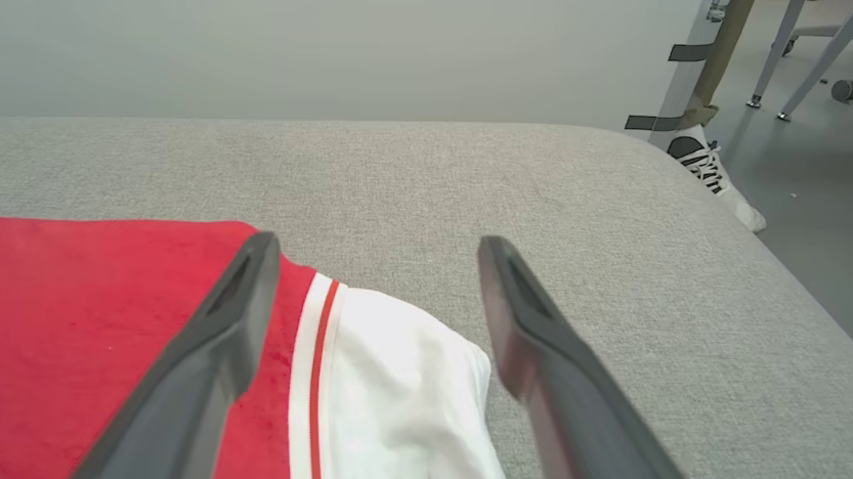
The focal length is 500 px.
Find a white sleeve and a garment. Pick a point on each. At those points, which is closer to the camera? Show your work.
White sleeve: pixel (410, 458), depth ≈ 20.7 cm
Garment: pixel (5, 309), depth ≈ 22.8 cm
Comparison: 20.7 < 22.8
Answer: white sleeve
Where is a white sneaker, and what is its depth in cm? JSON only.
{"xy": [701, 154], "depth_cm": 79.6}
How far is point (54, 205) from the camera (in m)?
0.336
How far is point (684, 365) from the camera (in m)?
0.253
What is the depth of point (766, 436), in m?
0.224
